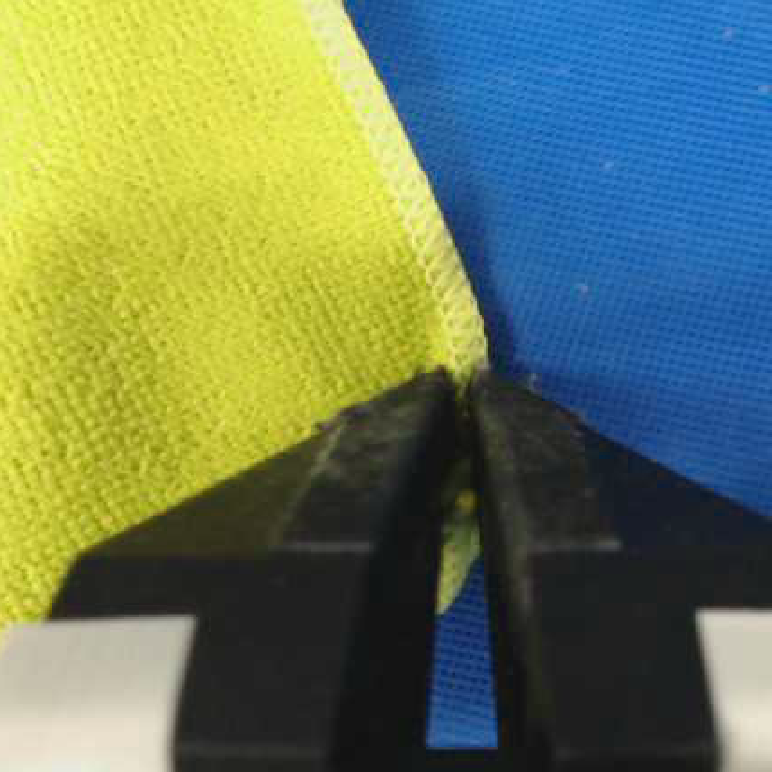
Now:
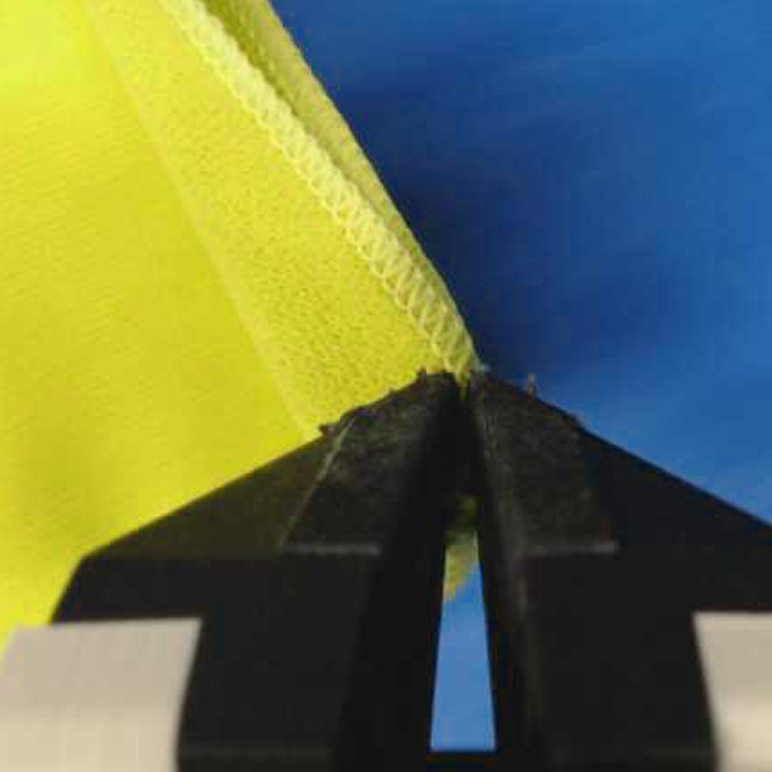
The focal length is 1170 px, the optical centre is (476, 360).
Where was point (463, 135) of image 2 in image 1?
hidden
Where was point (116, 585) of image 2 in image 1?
on the gripper
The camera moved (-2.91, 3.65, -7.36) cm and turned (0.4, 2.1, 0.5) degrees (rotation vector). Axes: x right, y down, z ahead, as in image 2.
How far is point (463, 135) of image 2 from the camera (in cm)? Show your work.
Same point in image 1: hidden, so can't triangulate
Estimated depth ≈ 24.3 cm
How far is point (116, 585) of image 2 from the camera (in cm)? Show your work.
Same point in image 1: it moves with the camera, so can't triangulate
Estimated depth ≈ 7.8 cm
